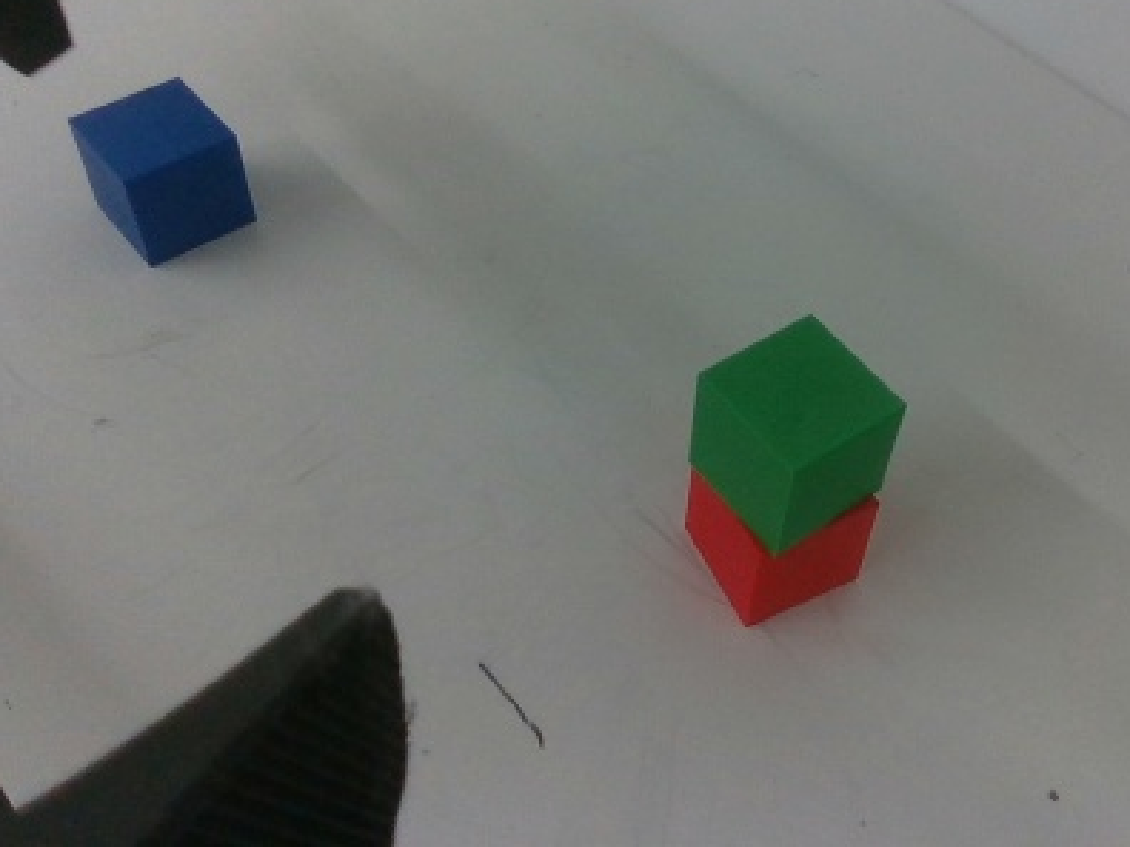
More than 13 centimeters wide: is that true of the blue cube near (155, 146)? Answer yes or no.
no

